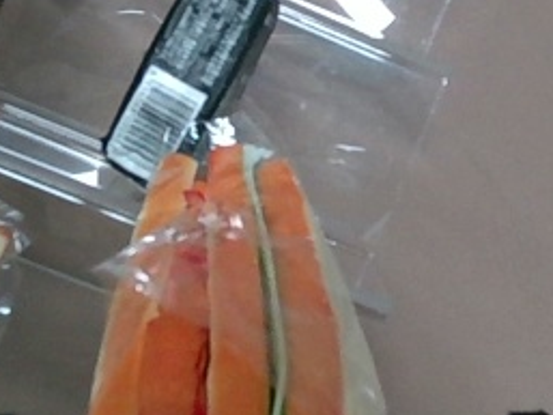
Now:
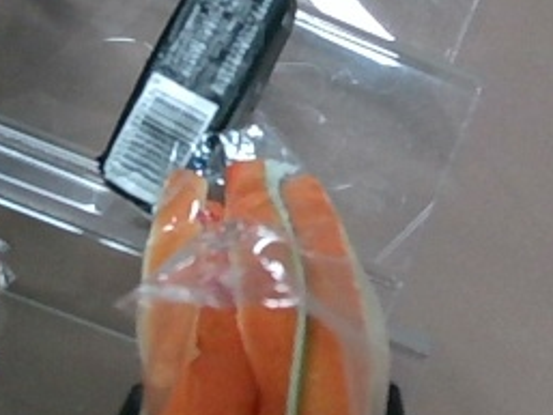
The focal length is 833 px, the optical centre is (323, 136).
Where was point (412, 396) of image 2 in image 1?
[378, 353]
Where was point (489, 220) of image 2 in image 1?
[460, 197]
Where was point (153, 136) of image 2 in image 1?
[150, 121]
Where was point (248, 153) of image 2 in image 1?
[230, 138]
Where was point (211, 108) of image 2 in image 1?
[201, 97]
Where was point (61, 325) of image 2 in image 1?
[66, 287]
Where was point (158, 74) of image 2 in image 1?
[154, 66]
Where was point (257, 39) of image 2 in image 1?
[241, 37]
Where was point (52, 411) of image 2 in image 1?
[57, 365]
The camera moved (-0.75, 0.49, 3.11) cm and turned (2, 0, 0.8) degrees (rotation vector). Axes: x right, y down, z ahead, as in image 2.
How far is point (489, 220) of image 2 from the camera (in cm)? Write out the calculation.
Same point in image 1: (460, 197)
Lens distortion: small
With the camera's turn undone = (460, 197) rotated by (-2, 0, -0.8) degrees = (461, 224)
Parallax in x = 461 - 489 = -28 px
Pixels from centre = 461 - 323 = 138 px
Depth = (focal length * move right - pixels from centre * move ahead) / parallax = (833 * (-0.75) - 138 * 3.11) / (-28) = (-624.75 - 429.18) / (-28) = -1053.93 / (-28) = 37.6 cm
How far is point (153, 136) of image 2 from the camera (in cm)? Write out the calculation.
Same point in image 1: (150, 121)
Lens distortion: small
With the camera's turn undone = (150, 121) rotated by (-2, 0, -0.8) degrees = (150, 152)
Parallax in y = 152 - 136 = 16 px
Pixels from centre = 152 - 136 = 16 px
Depth = (focal length * move down - pixels from centre * move ahead) / parallax = (833 * 0.49 - 16 * 3.11) / 16 = (408.17 - 49.76) / 16 = 358.41 / 16 = 22.4 cm
